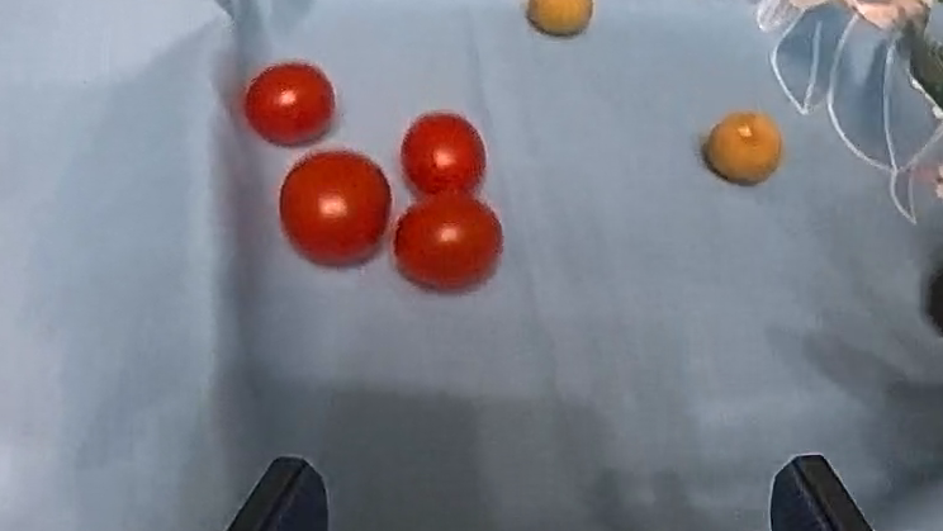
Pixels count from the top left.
> If a tape measure were stretched from the larger tomato at x=331, y=198 to the brownish round fruit at x=747, y=146, which way would it unroll in the image, right or left?
Right
> Suppose the brownish round fruit at x=747, y=146 and the larger tomato at x=331, y=198 swapped spots. In the image, which side of the larger tomato at x=331, y=198 would the brownish round fruit at x=747, y=146 then be on: left or right?
Left
